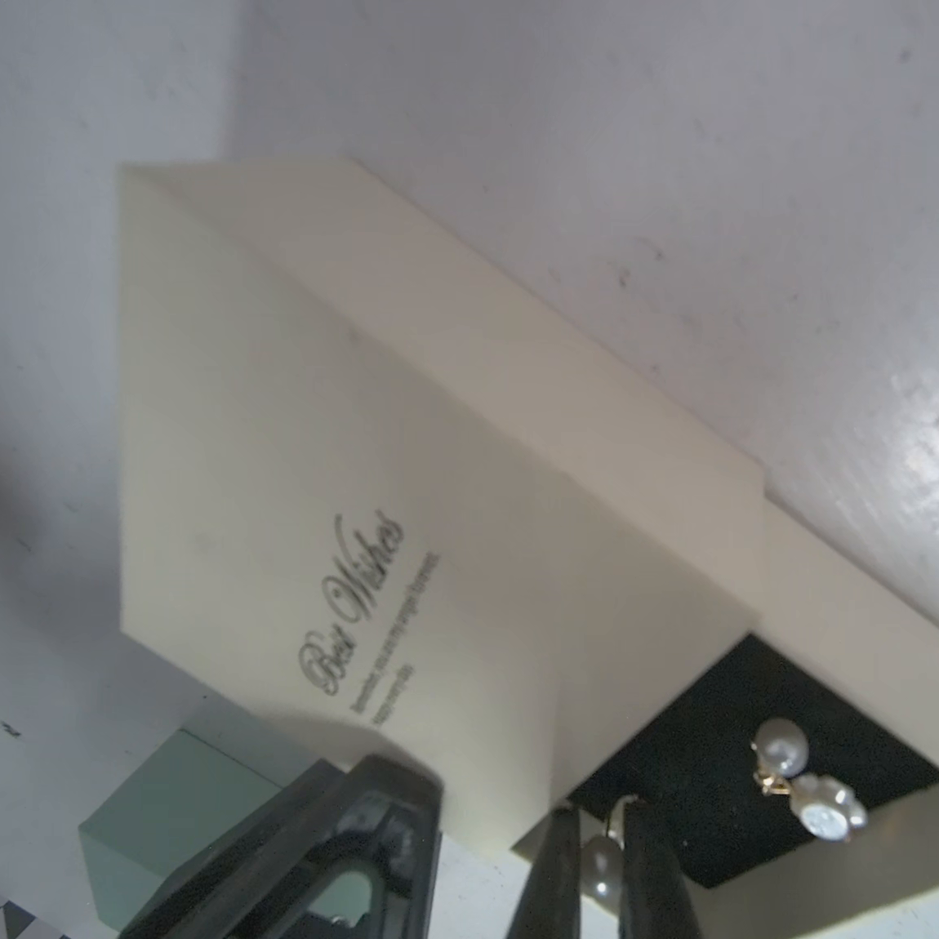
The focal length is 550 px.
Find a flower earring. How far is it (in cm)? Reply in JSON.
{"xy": [825, 804], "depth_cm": 9.2}
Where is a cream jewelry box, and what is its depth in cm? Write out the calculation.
Location: (450, 549)
Opposite edges: (119, 308), (913, 894)
Apparent size = sqrt((913 - 119)^2 + (894 - 308)^2) = 987 px
True size ≈ 13.5 cm
Depth = focal length * true size / apparent size = 550 * 13.5 / 987 = 7.5 cm
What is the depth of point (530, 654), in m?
0.074
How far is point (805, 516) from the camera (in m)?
0.091
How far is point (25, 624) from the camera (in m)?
0.184
